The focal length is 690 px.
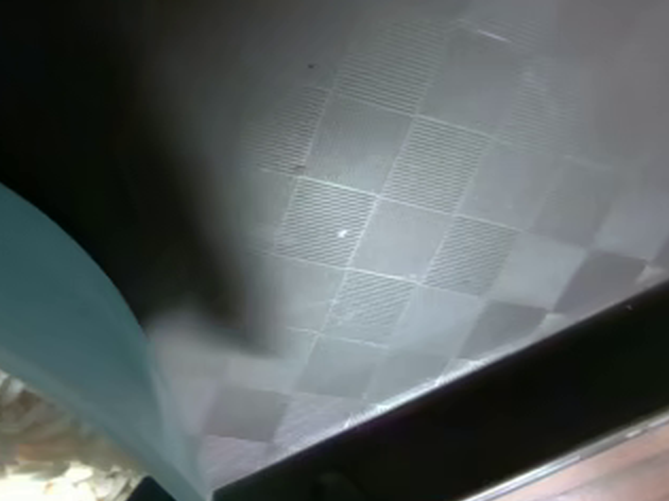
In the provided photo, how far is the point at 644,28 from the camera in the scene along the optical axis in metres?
0.097

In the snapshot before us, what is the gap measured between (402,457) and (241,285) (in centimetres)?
4.5

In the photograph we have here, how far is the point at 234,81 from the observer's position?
0.284ft

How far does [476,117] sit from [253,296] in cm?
4.0

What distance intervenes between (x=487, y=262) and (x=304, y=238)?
0.030 meters

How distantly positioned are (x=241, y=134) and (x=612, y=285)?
6.7 centimetres

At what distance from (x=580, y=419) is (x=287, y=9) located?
80 mm

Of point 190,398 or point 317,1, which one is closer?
point 317,1

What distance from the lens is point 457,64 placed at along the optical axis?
0.093 metres

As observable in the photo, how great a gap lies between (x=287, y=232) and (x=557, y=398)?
56mm

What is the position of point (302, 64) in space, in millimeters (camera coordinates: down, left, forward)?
(-23, 4, 88)

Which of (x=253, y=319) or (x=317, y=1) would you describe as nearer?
(x=317, y=1)

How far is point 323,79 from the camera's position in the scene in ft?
0.293

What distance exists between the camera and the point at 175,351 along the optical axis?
0.105 metres

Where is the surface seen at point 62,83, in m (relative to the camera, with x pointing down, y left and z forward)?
(-0.020, 0.033, 0.081)

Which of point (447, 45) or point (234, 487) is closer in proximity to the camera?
point (447, 45)

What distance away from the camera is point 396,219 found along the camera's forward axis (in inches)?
4.04

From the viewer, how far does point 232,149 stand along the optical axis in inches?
3.58

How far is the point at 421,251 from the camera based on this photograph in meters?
0.106

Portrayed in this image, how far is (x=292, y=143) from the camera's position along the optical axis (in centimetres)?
9.3

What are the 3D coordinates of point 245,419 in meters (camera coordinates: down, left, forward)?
(0.029, 0.015, 0.115)
